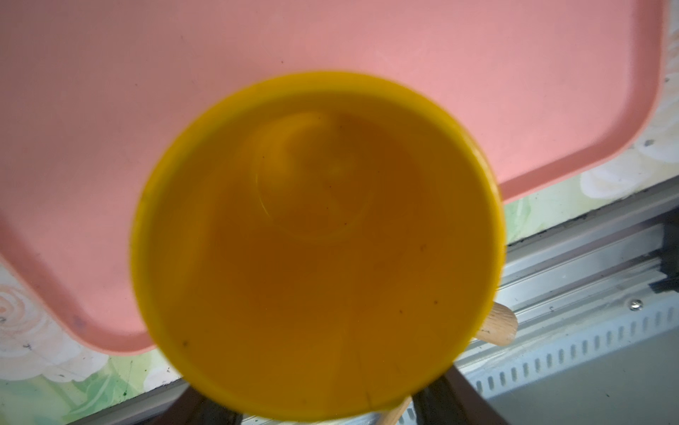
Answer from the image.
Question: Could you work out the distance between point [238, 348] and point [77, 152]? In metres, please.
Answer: 0.146 m

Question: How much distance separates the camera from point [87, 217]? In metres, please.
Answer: 0.143 m

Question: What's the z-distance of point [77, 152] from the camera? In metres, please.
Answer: 0.132 m

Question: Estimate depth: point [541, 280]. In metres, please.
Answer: 0.181 m

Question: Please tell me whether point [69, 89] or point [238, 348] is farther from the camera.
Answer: Point [69, 89]

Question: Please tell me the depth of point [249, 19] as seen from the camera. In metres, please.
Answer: 0.120 m

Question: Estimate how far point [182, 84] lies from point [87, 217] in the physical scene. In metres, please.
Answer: 0.096 m

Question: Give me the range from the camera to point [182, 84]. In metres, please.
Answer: 0.126 m

